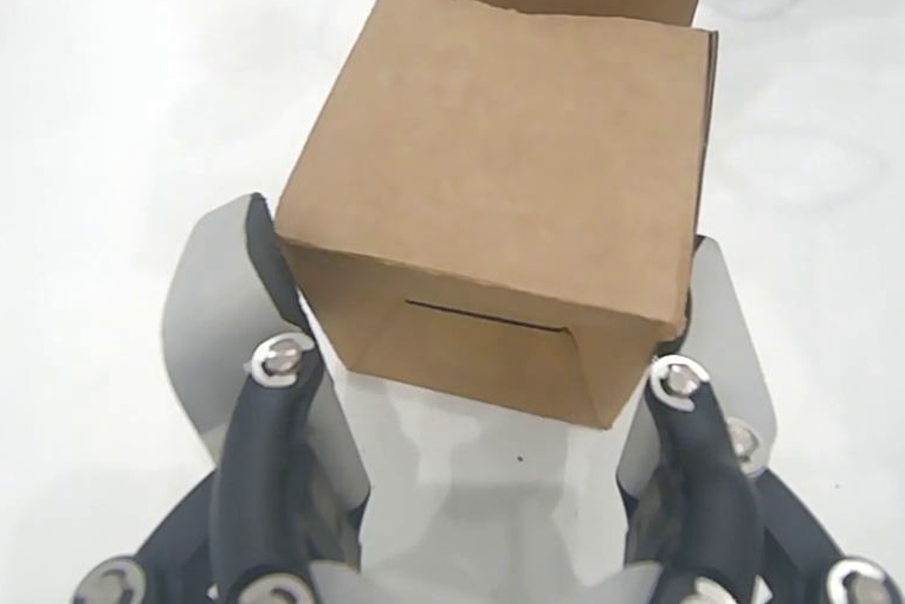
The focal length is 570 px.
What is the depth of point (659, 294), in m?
0.097
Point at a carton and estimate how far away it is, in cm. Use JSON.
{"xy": [503, 142], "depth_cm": 11.5}
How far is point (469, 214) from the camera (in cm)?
10.5
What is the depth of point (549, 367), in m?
0.128
